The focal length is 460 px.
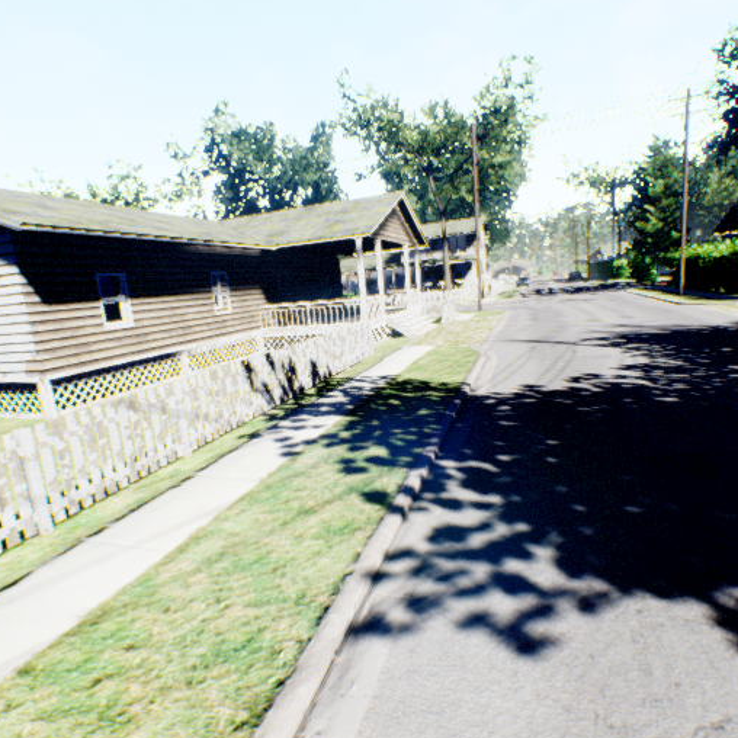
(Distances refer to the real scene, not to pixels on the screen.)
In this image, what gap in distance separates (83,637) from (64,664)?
0.88 feet

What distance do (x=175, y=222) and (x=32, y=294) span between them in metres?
8.61

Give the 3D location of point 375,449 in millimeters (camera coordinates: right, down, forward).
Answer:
(93, 1219, 7043)

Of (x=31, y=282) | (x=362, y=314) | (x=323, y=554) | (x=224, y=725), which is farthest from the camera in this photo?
(x=362, y=314)

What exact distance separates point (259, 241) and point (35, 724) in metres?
18.4

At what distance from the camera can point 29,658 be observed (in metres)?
3.31

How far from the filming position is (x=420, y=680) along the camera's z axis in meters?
3.04

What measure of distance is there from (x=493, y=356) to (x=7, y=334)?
13295 mm

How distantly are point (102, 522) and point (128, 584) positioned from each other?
5.21 ft

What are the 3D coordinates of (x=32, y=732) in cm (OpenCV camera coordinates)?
(-202, 218, 270)

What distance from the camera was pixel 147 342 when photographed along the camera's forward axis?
14296 mm

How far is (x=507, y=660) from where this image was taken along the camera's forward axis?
10.3 ft

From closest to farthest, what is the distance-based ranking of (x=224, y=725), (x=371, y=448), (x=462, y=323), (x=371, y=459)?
1. (x=224, y=725)
2. (x=371, y=459)
3. (x=371, y=448)
4. (x=462, y=323)

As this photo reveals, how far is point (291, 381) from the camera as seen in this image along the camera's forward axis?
11.2 metres

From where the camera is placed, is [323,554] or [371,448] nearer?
[323,554]

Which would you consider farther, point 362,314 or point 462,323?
point 462,323

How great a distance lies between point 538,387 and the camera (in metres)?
10.5

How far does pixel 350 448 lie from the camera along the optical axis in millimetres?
7195

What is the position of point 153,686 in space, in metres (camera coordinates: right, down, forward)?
(-1.42, 2.08, 2.98)

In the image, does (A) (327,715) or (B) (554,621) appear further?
(B) (554,621)

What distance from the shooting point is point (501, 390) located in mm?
10494

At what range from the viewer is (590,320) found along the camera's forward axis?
868 inches

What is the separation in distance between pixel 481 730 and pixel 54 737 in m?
2.51
